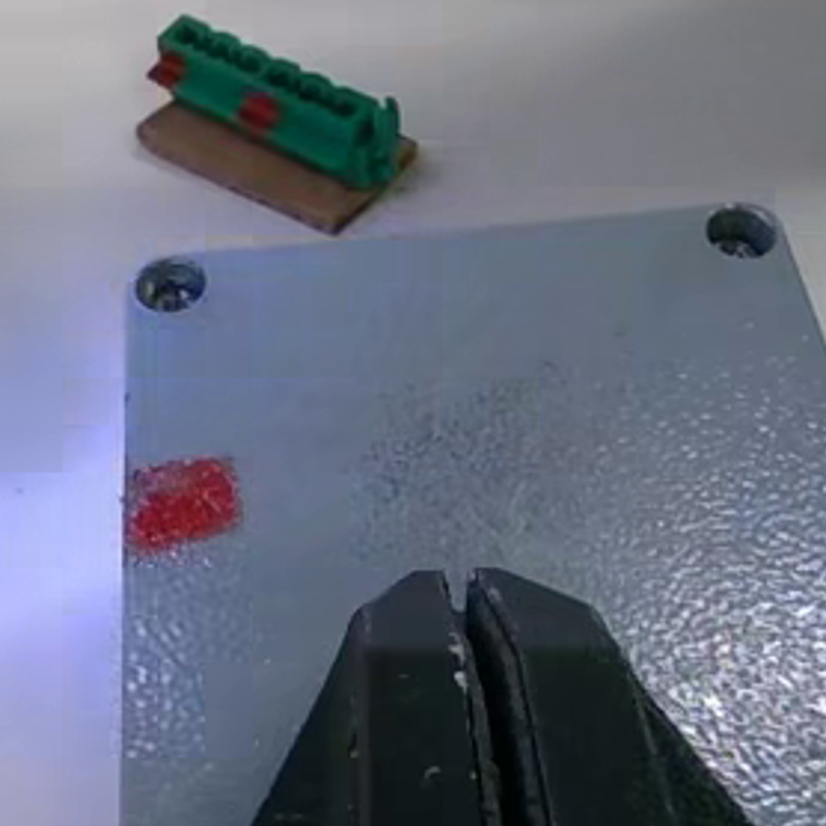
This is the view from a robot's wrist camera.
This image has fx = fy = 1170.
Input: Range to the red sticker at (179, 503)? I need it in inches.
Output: 4.4 inches.
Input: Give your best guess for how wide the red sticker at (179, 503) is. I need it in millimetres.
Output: 11 millimetres.
